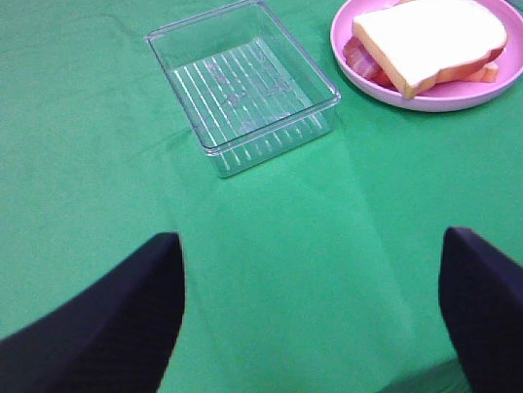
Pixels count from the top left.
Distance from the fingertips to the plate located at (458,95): 0.403 m.
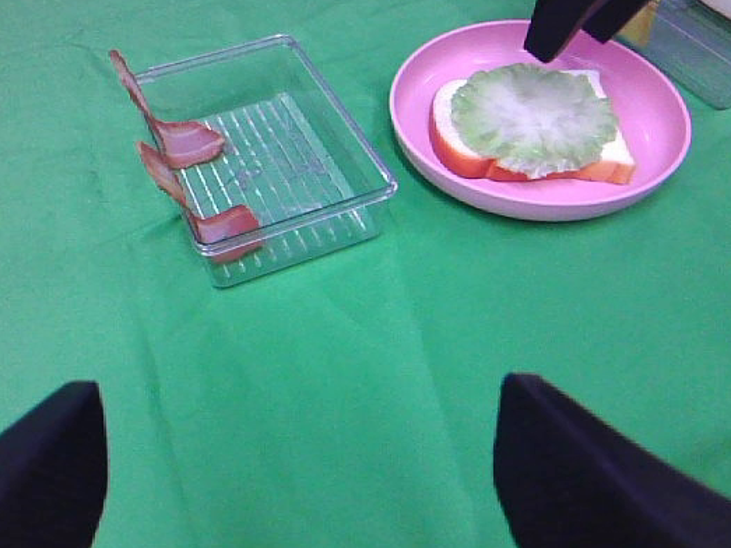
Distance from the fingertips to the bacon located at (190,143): 0.432 m.
